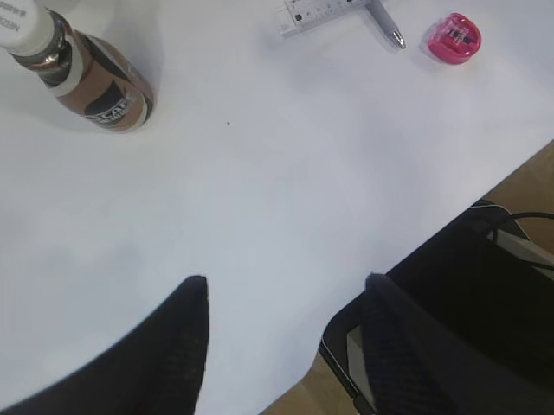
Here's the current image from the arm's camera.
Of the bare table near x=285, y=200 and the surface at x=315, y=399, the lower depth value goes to the bare table near x=285, y=200.
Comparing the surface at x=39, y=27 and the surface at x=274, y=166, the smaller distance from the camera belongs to the surface at x=39, y=27.
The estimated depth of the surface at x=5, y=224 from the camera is 38.5 cm.
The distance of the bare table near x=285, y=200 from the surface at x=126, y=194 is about 14.3 cm.
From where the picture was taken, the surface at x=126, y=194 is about 38.5 cm away.
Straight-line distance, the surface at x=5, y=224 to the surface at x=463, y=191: 41.1 cm.
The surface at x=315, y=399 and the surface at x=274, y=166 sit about 93.3 cm from each other.
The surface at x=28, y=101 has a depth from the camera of 39.3 cm.
